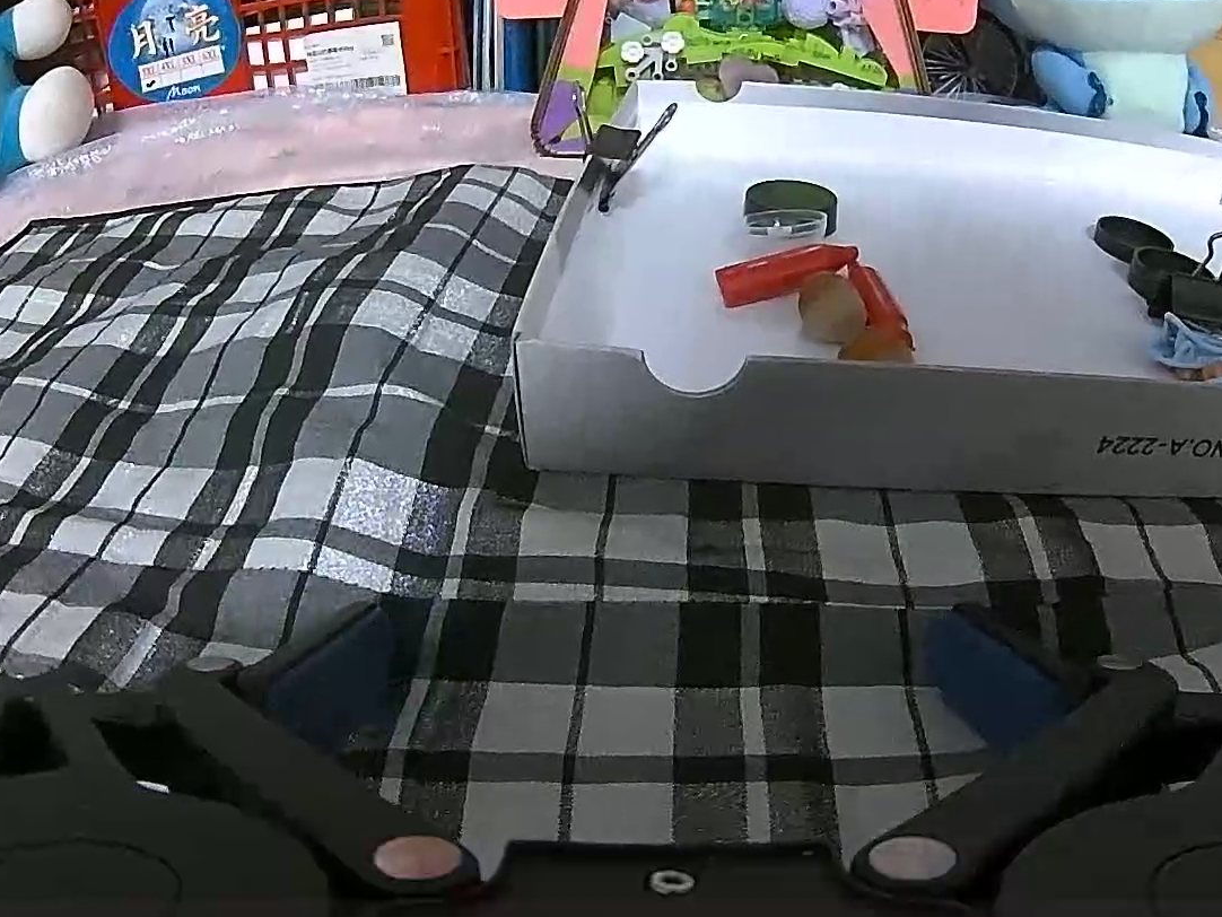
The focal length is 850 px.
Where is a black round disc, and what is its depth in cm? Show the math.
Location: (792, 210)
Edges: (743, 206), (837, 211)
Apparent size = √((837 − 743)² + (211 − 206)²) = 94 px
True size ≈ 3.3 cm
Depth = focal length × true size ÷ apparent size = 850 × 3.3 ÷ 94 = 29.8 cm
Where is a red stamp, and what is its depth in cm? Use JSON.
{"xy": [784, 276], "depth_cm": 24.6}
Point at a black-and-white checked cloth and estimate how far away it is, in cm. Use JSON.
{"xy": [225, 400], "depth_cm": 20.8}
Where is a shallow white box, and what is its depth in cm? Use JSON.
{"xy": [902, 462], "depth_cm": 17.6}
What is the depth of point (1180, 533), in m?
0.17
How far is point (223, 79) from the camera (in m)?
0.43
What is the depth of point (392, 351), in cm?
21.2
